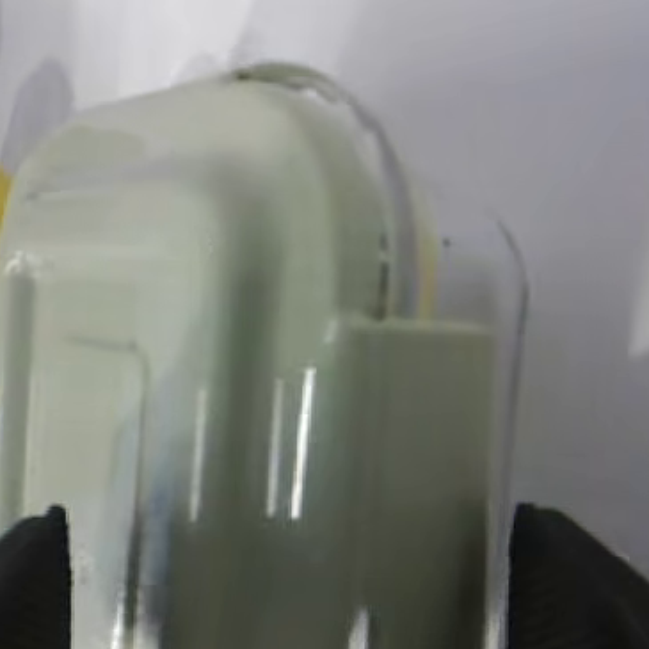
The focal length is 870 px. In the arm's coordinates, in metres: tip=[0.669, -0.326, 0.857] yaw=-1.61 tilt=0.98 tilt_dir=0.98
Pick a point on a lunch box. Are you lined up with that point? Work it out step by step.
Lunch box: at (253, 448)
Going straight down, the gripper lands at: (283, 565)
Gap right in the picture ~ 0.010 m, ignoring height (the point only appears left of the landing spot because of the viewpoint)
Gap up in the picture ~ 0.016 m
Picture right, in the arm's axes = (cos(yaw), sin(yaw)) = (cos(-1.61), sin(-1.61)) = (-0.039, -0.999)
Picture up, in the arm's axes = (-sin(yaw), cos(yaw)) = (0.999, -0.039)
Move = gap right * picture right + gap up * picture up = 0.010 * (-0.039, -0.999) + 0.016 * (0.999, -0.039) = (0.016, -0.011) m
New position = tip + move = (0.669, -0.326) + (0.016, -0.011) = (0.685, -0.337) m
Distance to move = sqrt(0.016**2 + (-0.011)**2) = 0.019 m
Lined up (within 0.02 m)? 0.019 < 0.02, so yes
